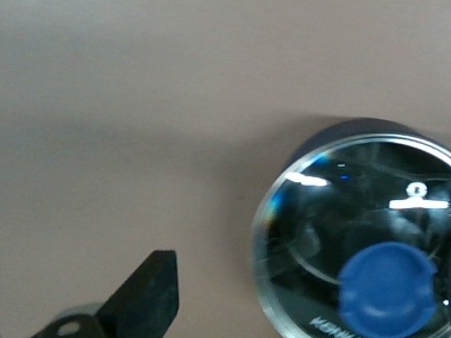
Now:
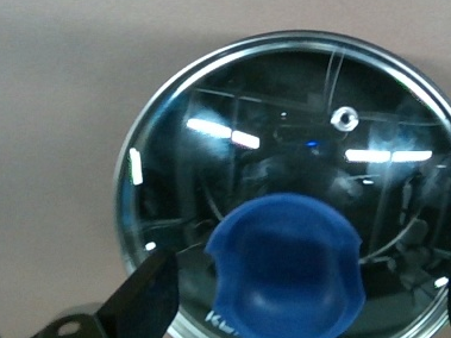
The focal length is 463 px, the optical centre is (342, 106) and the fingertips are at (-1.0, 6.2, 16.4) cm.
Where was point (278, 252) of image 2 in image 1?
[383, 278]
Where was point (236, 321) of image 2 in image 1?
[356, 322]
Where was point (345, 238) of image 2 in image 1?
[426, 270]
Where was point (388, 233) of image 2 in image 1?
[444, 264]
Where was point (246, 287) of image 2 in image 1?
[362, 300]
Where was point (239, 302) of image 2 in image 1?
[358, 310]
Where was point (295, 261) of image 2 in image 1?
[393, 284]
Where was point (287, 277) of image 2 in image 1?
[387, 294]
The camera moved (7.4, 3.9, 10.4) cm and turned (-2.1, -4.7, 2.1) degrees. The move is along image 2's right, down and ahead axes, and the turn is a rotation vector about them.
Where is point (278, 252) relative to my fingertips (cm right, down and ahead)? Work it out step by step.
Match in image 1: (383, 278)
Lens distortion: small
Without the rotation = (383, 278) rotated by (2.1, 4.7, -2.1) degrees = (427, 258)
Parallax in x = 427 - 278 = 149 px
Pixels from centre = 427 - 342 = 85 px
Depth = (focal length × move right - pixels from centre × move ahead) / parallax = (463 × 7.4 - 85 × 10.4) / 149 = (3426.2 - 884) / 149 = 2542.2 / 149 = 17.1 cm
Right of the camera = (x - centre x) × depth / focal length = (278 - 342) × 17.1 / 463 = -2.4 cm
Down from the camera = (y - centre y) × depth / focal length = (252 - 106) × 17.1 / 463 = 5.4 cm
From the fingertips = (right, down, depth) - fingertips = (-2.4, 5.4, 17.1) - (-1.0, 6.2, 16.4) = (-1.4, -0.8, 0.7) cm
If I closed now, would that point be between the fingertips? maybe
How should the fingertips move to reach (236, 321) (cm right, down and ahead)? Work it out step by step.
Match in image 1: (356, 322)
Lens distortion: small
Without the rotation = (356, 322) rotated by (2.1, 4.7, -2.1) degrees = (401, 302)
Parallax in x = 401 - 236 = 165 px
Pixels from centre = 401 - 342 = 59 px
Depth = (focal length × move right - pixels from centre × move ahead) / parallax = (463 × 7.4 - 59 × 10.4) / 165 = (3426.2 - 613.6) / 165 = 2812.6 / 165 = 17.0 cm
Right of the camera = (x - centre x) × depth / focal length = (236 - 342) × 17.0 / 463 = -3.9 cm
Down from the camera = (y - centre y) × depth / focal length = (321 - 106) × 17.0 / 463 = 7.9 cm
From the fingertips = (right, down, depth) - fingertips = (-3.9, 7.9, 17.0) - (-1.0, 6.2, 16.4) = (-2.9, 1.7, 0.6) cm
If I closed now, would that point be between the fingertips? no
